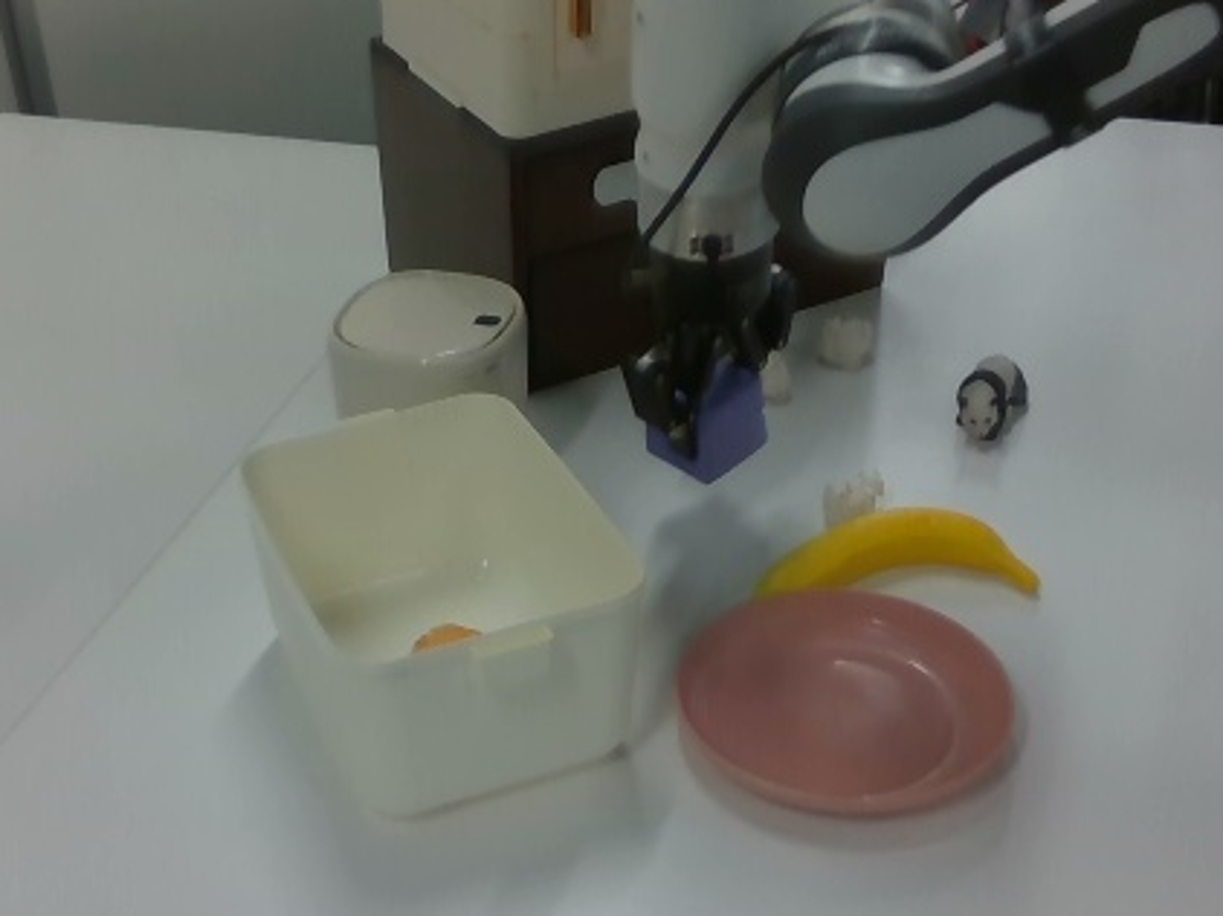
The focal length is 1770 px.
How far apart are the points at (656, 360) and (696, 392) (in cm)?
4.3
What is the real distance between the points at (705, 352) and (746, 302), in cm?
5.0
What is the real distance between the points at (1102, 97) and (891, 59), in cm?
10.6
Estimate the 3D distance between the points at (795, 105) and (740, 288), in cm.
17.2
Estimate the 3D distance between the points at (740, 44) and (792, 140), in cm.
7.6
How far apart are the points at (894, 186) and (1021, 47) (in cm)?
8.6
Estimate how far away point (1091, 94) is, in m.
0.848
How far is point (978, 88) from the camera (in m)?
0.852
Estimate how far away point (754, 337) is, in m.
1.139
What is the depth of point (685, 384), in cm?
113.2
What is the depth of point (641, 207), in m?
1.043
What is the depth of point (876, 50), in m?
0.902
